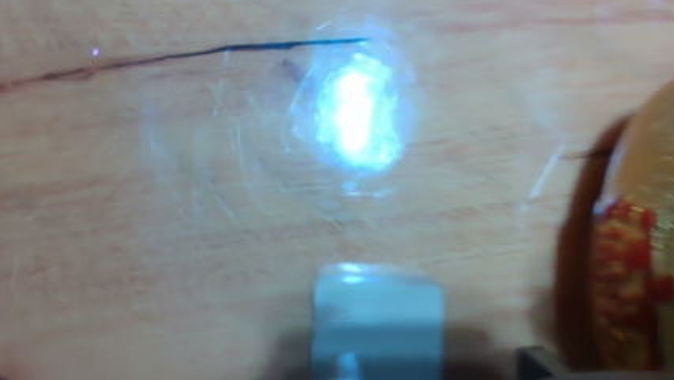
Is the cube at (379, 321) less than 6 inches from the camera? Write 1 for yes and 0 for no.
0
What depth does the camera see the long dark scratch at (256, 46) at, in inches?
about 12.8 inches
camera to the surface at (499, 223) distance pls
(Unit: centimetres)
about 32.5 centimetres
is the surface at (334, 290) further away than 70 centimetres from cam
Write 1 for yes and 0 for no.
0
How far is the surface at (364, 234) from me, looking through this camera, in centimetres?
about 32.4 centimetres
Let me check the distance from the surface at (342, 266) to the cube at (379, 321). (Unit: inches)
about 2.0 inches
